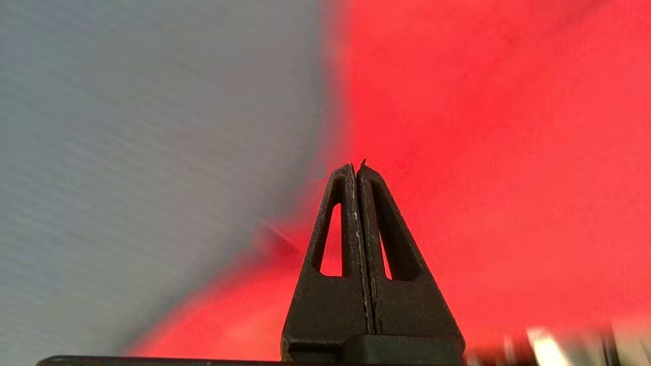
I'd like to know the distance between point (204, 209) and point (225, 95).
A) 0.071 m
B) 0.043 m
A
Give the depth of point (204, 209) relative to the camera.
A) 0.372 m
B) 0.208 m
B
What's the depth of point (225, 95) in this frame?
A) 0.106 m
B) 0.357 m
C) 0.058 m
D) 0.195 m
D
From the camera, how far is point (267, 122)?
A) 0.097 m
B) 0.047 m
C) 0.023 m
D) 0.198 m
D
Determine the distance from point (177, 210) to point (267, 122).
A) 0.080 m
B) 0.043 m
A
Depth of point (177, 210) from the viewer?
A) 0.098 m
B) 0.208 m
B
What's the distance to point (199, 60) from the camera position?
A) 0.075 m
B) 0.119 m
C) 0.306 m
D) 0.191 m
D
